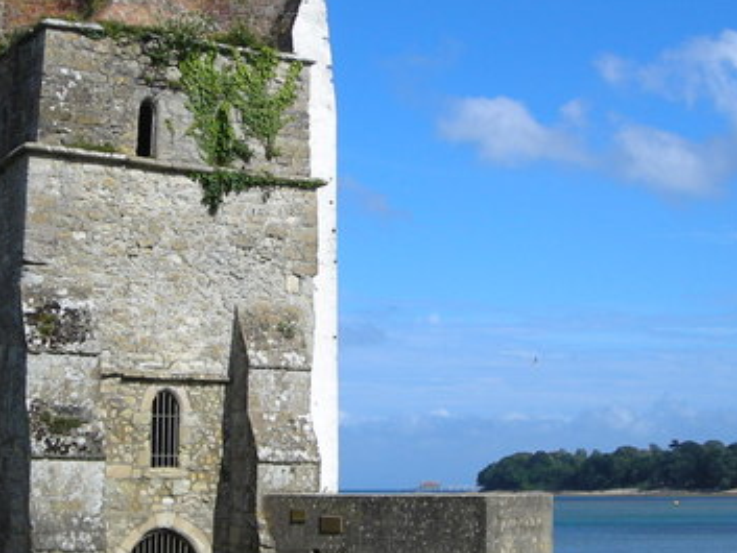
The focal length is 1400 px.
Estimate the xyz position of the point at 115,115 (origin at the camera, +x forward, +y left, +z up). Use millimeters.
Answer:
(22922, 4162, 2647)

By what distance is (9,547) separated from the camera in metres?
21.4

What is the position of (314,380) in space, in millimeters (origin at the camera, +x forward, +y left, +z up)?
(24753, 959, -1837)

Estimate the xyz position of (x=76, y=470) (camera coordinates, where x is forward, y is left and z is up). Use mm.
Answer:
(20733, 4320, -2866)

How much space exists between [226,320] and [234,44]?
4926mm

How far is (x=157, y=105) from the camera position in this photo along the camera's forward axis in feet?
76.7

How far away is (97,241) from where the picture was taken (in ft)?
73.5

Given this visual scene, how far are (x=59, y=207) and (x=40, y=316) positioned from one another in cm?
183

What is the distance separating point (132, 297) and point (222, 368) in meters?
1.92

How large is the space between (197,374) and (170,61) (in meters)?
5.32

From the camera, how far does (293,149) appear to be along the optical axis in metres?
24.5

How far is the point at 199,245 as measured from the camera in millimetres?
23329

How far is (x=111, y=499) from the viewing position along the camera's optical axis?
21.9 meters

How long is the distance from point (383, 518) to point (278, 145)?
23.3 ft

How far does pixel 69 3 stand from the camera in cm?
2665

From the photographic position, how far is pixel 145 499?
22238mm

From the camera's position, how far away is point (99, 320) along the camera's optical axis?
22129 millimetres

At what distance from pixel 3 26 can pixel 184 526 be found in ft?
34.6

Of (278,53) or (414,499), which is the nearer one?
(414,499)
